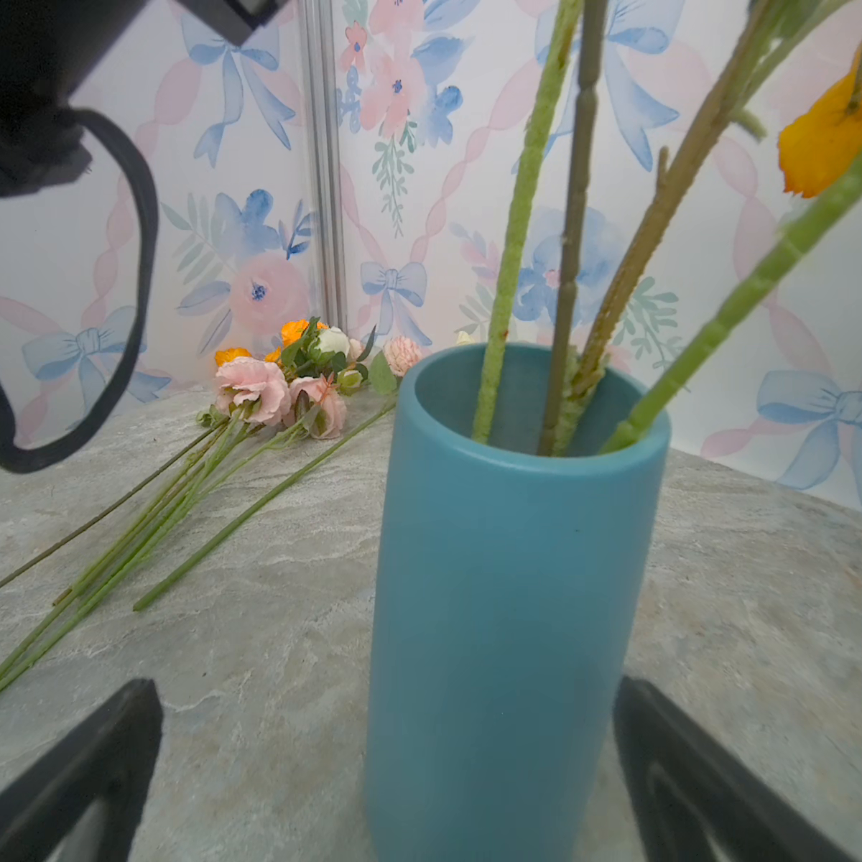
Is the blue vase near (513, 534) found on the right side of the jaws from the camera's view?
Yes
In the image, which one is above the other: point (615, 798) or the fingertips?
The fingertips
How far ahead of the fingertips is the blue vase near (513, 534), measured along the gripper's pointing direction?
28 mm
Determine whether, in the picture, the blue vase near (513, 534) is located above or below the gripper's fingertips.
Above
